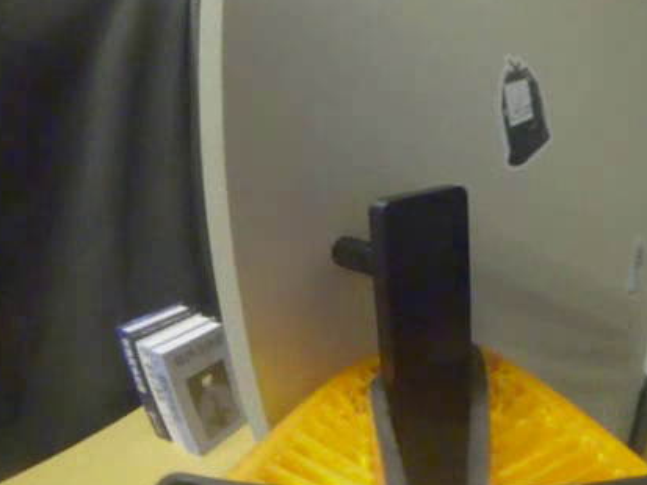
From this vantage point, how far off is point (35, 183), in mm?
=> 788 mm
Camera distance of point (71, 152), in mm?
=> 837 mm
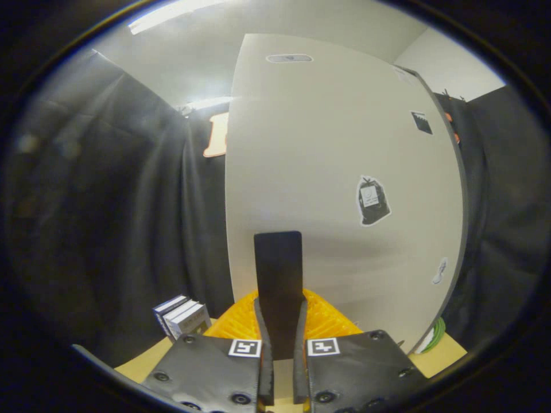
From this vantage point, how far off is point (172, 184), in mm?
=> 838 mm
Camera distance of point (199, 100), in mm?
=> 1083 mm
